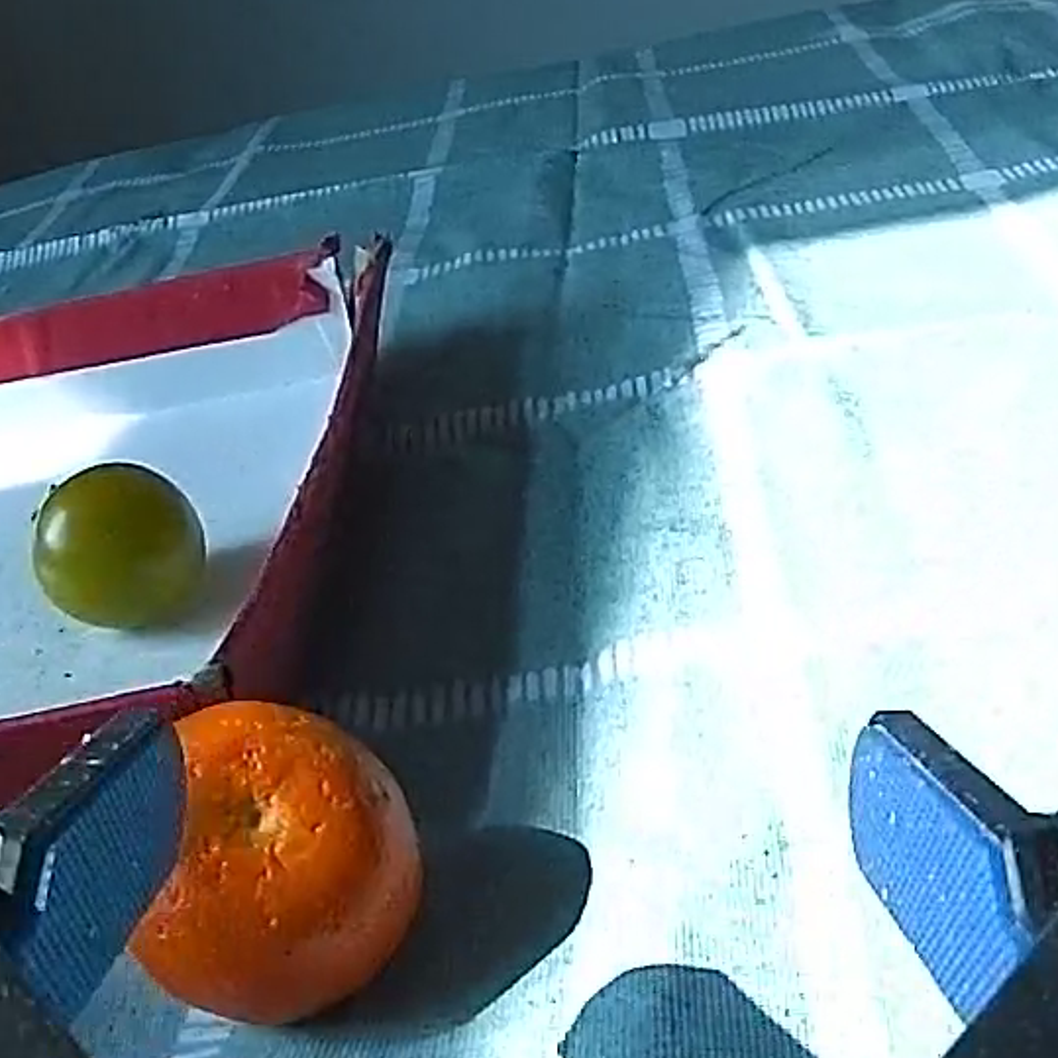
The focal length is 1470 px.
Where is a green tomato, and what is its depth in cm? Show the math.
Location: (114, 534)
Edges: (118, 462), (118, 627)
Apparent span = 627 - 462 = 165 px
Physical span ~ 3.4 cm
Depth = focal length * physical span / apparent span = 1470 * 3.4 / 165 = 30.3 cm
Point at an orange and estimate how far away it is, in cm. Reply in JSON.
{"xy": [289, 898], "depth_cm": 18.1}
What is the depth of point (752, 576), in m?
0.267
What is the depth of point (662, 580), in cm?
27.2
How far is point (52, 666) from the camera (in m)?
0.291
